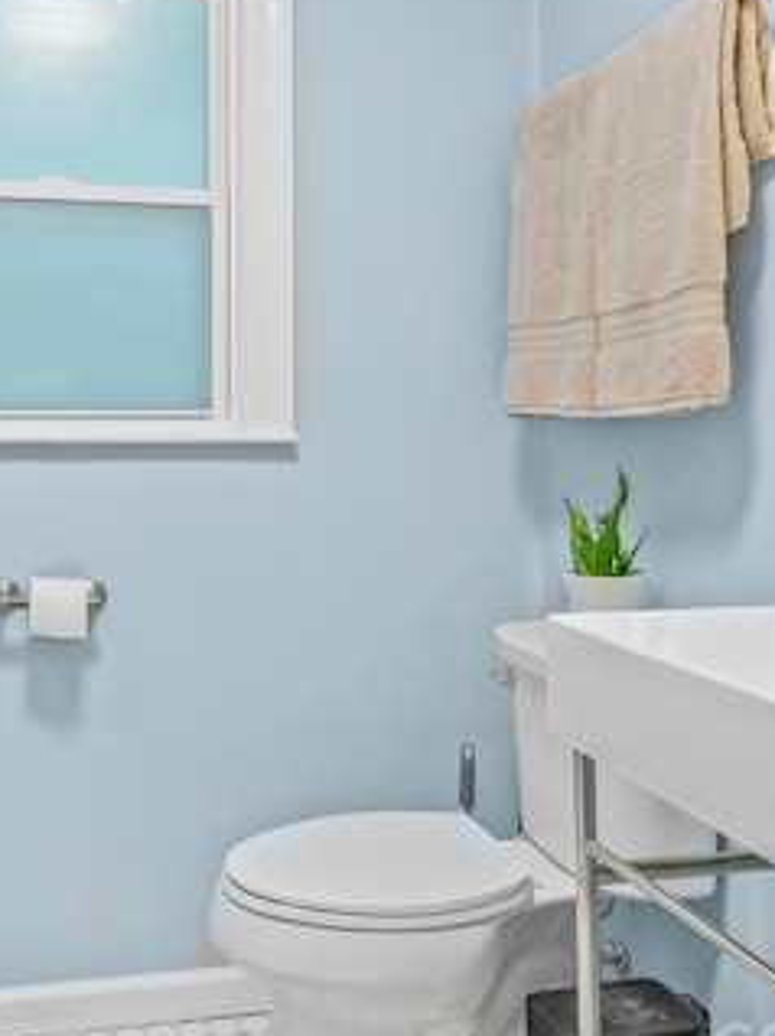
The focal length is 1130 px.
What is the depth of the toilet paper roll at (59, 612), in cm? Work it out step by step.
Opposite edges: (27, 609), (90, 609)
Physical span ≈ 10.8 cm
Span in the image = 90 - 27 = 63 px
Distance from the camera = focal length * physical span / span in the image = 1130 * 10.8 / 63 = 193.7 cm
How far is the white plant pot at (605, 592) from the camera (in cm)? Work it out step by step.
Opposite edges: (565, 593), (646, 591)
Physical span ≈ 12.5 cm
Span in the image = sqrt((646 - 565)^2 + (593 - 591)^2) = 81 px
Distance from the camera = focal length * physical span / span in the image = 1130 * 12.5 / 81 = 174.4 cm
